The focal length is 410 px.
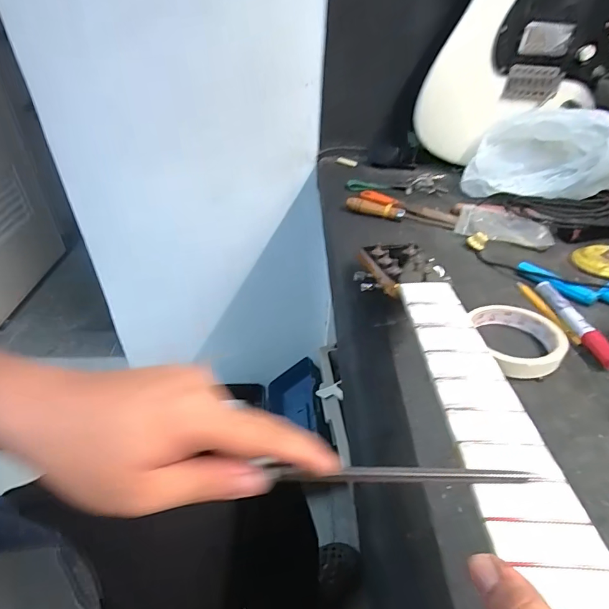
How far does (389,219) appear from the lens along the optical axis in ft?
2.26

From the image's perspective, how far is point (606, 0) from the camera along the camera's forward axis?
71.5 cm

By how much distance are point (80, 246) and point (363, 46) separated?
1788 millimetres

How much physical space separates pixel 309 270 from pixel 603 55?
640 mm

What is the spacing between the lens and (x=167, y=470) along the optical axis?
0.19m

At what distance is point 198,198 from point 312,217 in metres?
0.82

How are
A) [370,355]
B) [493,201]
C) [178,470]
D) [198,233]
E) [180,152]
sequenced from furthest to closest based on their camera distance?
[198,233], [180,152], [493,201], [370,355], [178,470]

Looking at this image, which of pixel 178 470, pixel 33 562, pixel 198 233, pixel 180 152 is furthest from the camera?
pixel 198 233

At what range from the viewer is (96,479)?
0.612ft

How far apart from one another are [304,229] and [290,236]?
0.04 m

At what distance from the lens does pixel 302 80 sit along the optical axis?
873 millimetres

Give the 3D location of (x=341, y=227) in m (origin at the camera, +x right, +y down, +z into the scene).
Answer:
(0.055, -0.123, 0.705)

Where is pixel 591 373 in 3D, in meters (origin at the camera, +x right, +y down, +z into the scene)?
(0.272, 0.070, 0.433)

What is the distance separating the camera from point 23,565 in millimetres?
276

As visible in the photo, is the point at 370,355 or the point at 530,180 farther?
the point at 530,180

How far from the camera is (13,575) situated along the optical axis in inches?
10.21

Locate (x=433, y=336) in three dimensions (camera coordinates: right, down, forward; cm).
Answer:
(10.0, 2.8, 34.4)

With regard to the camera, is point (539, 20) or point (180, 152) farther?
point (180, 152)

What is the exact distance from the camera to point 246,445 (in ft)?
0.66

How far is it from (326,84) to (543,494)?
875mm

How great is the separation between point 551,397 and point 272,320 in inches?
33.96

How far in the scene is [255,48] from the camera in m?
0.82

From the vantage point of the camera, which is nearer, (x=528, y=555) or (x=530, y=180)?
(x=528, y=555)
